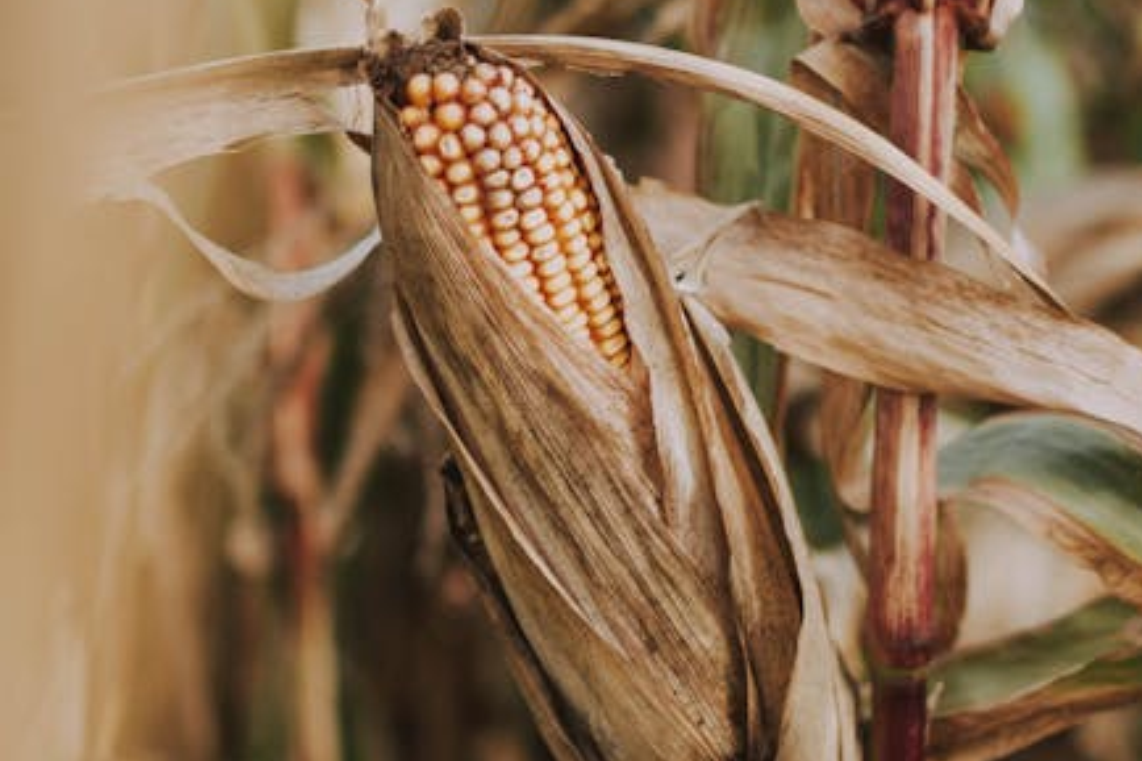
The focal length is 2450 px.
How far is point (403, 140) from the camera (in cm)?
49.4
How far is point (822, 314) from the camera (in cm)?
55.4
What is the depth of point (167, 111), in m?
0.526
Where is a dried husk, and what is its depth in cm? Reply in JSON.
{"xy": [643, 591], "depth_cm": 53.6}
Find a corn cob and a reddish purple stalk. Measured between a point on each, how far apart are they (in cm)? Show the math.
Corn cob: pixel (517, 188), depth ≈ 50.6 cm
Reddish purple stalk: pixel (898, 654), depth ≈ 56.1 cm
Difference across the image ≈ 13.3 cm
Depth difference = 56.1 − 50.6 = 5.5 cm
Total distance = √(difference across the image² + depth difference²) = √(13.3² + 5.5²) = 14.4 cm
